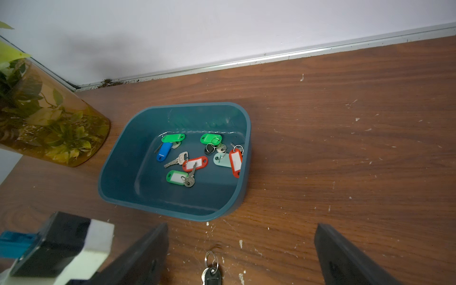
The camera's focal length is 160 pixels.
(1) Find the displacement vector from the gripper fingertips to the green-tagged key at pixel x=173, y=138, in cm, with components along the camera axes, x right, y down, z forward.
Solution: (-12.9, -6.0, 24.7)
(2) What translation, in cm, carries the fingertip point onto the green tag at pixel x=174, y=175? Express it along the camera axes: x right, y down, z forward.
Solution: (-11.1, 0.7, 20.6)
